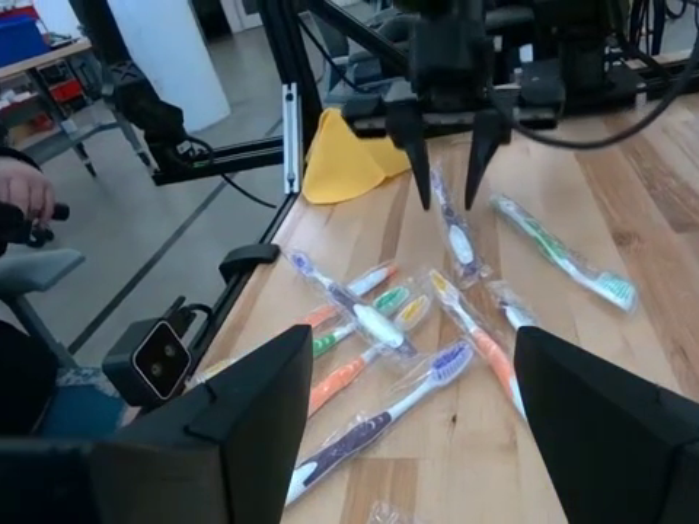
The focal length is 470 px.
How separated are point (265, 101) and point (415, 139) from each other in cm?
441.0

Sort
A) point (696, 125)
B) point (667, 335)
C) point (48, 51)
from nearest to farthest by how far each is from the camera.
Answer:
1. point (667, 335)
2. point (696, 125)
3. point (48, 51)

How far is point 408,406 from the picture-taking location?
0.28 m

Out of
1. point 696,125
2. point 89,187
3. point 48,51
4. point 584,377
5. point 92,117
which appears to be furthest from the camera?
point 92,117

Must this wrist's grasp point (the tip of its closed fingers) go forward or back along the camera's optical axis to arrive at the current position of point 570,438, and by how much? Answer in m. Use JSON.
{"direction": "back", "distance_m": 0.028}

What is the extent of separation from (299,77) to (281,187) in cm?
14.8

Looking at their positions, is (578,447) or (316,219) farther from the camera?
(316,219)

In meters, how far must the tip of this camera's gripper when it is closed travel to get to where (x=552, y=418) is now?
0.03

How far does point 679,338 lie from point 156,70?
4.33 metres

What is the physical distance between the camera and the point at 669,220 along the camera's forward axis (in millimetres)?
364

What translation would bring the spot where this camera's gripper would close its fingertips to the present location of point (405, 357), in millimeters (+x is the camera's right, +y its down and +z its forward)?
(23, 45, 209)

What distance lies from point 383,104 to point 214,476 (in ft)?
1.25

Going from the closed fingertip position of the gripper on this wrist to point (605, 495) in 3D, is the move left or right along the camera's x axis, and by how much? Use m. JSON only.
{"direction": "right", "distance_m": 0.024}

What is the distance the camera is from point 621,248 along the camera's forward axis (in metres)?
0.35

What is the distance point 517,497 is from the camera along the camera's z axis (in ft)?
0.73

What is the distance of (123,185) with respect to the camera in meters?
3.90

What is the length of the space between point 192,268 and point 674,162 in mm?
2293

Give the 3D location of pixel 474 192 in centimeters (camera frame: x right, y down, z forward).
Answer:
(10.2, -5.6, 38.3)

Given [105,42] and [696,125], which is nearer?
[696,125]

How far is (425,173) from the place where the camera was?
1.302 ft

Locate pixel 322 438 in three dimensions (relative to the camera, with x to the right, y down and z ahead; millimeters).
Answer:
(-16, 105, 282)

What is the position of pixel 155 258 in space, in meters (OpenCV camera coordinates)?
(-1.065, -0.020, 2.647)

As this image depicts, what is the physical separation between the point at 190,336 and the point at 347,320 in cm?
13.5

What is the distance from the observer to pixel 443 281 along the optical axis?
35.5cm

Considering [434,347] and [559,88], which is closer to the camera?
[434,347]

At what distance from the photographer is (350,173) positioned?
554 mm

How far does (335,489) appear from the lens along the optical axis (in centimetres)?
25.2
